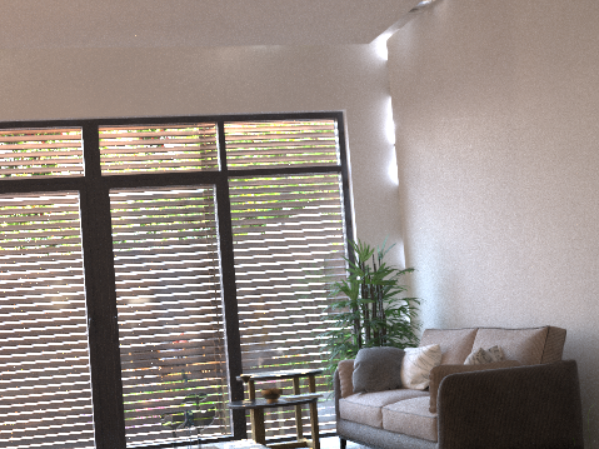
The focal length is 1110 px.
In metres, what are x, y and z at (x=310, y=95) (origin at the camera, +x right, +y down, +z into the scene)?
(0.10, -1.16, 9.96)

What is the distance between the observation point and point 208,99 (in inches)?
382

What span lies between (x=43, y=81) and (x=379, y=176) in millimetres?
3066

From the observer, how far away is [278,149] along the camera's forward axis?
1001cm

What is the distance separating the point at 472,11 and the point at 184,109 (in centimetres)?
271

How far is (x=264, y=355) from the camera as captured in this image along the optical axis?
9.79m

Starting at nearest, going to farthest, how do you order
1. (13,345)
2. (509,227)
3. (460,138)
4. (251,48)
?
(509,227) < (460,138) < (13,345) < (251,48)

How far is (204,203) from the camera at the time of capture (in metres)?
9.79

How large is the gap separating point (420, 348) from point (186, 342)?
7.88 feet

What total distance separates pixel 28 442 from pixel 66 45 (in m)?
3.29

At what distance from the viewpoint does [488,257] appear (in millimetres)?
8290

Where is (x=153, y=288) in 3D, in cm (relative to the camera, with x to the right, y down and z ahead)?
(-127, 55, 960)

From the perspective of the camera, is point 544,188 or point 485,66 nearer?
point 544,188

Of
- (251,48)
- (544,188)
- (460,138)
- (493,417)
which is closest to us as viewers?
(493,417)

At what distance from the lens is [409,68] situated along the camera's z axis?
9646mm

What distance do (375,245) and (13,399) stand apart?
11.2ft

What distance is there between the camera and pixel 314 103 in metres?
9.96

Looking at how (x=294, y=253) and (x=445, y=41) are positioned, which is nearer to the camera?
(x=445, y=41)

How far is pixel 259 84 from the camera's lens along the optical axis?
985cm

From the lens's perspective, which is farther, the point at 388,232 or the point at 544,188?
the point at 388,232

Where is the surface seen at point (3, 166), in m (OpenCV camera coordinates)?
(-2.51, -0.49, 9.39)

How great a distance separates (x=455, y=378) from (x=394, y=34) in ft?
14.3

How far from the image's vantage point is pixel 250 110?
9798 millimetres
